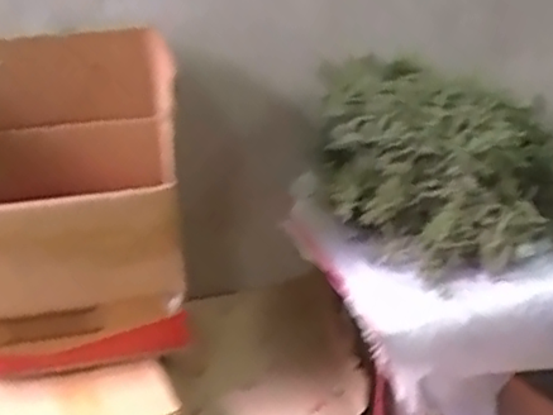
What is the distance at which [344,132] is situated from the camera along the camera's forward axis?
3.808 feet

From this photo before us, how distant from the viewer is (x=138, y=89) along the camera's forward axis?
1.305 m

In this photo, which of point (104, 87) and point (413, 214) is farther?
point (104, 87)

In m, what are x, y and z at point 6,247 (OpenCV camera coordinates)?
(-0.356, 0.053, 1.044)

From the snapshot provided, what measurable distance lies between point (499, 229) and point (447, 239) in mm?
69

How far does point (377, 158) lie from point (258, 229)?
0.442 meters

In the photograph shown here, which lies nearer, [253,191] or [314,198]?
[314,198]

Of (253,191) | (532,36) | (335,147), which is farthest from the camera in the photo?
(253,191)

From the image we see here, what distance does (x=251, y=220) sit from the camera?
1.477 metres

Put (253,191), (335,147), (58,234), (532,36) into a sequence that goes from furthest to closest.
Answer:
(253,191), (532,36), (335,147), (58,234)

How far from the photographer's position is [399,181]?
1093mm

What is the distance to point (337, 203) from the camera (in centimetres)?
109.8

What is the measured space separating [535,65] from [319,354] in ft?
2.011

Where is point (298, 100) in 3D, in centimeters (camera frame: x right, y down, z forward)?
(4.2, -20.8, 152.6)

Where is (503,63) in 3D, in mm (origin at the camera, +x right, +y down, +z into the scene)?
(383, -243, 1323)

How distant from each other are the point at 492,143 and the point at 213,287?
1.917 ft

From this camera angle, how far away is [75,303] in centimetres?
107.5

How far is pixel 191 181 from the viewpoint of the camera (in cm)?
132.8

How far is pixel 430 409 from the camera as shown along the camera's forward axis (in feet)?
3.663

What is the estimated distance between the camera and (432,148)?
110.1 centimetres

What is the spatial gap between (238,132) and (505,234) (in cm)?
55.8

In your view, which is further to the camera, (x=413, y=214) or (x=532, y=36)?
(x=532, y=36)

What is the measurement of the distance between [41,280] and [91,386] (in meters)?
0.170
